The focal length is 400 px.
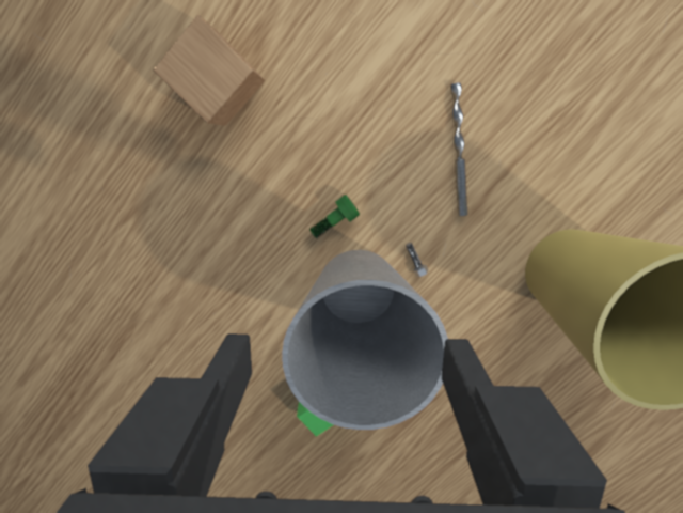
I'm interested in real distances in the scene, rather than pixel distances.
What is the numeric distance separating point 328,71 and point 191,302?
0.205 m

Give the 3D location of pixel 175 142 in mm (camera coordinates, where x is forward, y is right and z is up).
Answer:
(293, -120, 82)

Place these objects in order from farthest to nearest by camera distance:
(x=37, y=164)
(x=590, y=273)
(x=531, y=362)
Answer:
(x=531, y=362) > (x=37, y=164) > (x=590, y=273)

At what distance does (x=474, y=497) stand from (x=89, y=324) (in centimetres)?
37.6

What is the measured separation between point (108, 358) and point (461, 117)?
340 mm

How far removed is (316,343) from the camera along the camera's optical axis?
0.273 meters

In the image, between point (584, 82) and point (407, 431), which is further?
point (407, 431)

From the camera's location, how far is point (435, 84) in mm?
282

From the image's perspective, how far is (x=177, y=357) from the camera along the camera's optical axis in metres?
0.340

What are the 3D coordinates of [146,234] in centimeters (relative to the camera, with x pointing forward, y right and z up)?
(31.2, -15.0, 1.7)

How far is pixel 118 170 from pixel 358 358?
22.2cm

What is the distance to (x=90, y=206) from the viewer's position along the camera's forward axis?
30.6 cm

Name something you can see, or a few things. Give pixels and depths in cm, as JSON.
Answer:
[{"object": "block", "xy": [208, 73], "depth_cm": 24.2}, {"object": "bolt", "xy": [416, 261], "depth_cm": 31.0}, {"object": "cup", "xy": [364, 345], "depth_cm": 29.8}]

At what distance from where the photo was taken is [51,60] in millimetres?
278

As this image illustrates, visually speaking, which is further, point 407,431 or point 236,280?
point 407,431

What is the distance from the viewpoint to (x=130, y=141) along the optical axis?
0.961 feet

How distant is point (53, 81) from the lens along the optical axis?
0.282m

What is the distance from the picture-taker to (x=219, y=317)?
0.331 meters
